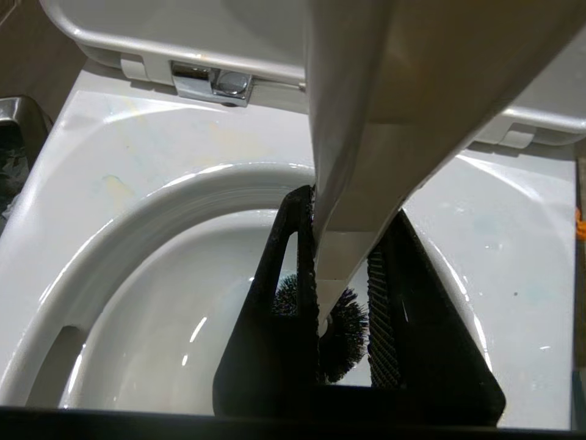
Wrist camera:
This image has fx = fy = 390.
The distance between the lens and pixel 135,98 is thirty-one centimetres.
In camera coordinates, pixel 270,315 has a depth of eight centimetres.
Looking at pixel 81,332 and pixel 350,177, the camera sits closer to pixel 350,177.
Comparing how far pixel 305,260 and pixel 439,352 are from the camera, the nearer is pixel 439,352.
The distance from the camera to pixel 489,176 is twenty-nine centimetres.
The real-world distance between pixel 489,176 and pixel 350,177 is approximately twenty-six centimetres.
